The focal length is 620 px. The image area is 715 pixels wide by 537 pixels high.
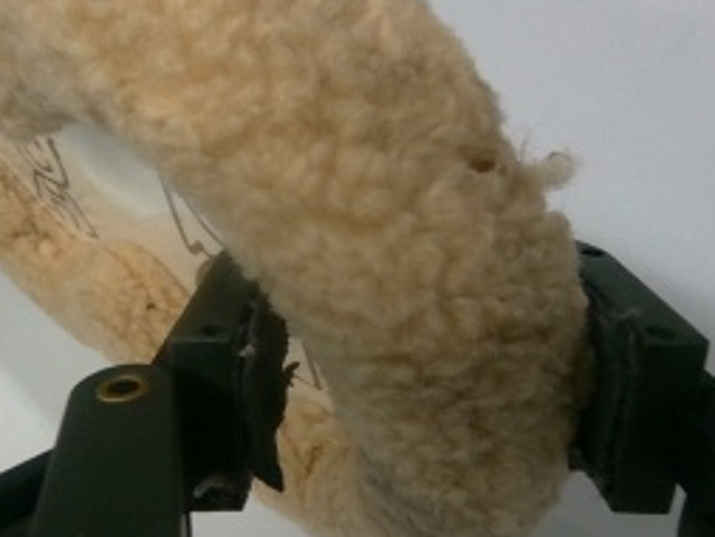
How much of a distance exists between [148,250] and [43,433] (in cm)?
6.6

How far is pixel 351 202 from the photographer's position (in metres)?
0.065

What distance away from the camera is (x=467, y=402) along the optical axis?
0.073m

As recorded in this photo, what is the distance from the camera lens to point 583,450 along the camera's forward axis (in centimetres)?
8.3

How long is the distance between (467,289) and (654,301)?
0.097 ft

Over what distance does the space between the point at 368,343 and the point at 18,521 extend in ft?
0.138

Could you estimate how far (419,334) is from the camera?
68 mm

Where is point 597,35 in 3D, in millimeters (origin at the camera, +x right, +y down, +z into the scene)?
(85, -82, 216)

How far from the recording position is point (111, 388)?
0.234 feet

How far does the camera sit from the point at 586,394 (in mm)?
81

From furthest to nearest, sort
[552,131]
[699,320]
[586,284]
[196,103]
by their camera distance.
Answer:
[552,131] > [699,320] > [586,284] > [196,103]

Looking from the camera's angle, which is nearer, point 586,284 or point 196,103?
point 196,103

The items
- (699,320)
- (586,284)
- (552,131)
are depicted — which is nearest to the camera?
(586,284)

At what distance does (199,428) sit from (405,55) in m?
0.051

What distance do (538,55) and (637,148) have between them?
5.3 centimetres

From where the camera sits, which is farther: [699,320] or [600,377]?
[699,320]

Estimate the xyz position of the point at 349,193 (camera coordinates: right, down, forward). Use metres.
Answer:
(-0.001, -0.008, 0.064)

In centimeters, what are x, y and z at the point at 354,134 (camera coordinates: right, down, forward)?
(0.0, -1.4, 6.4)

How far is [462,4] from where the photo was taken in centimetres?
24.1

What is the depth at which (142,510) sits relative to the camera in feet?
0.176

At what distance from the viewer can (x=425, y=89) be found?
0.065 metres

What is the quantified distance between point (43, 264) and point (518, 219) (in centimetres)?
16.2

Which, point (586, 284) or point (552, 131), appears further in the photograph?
point (552, 131)
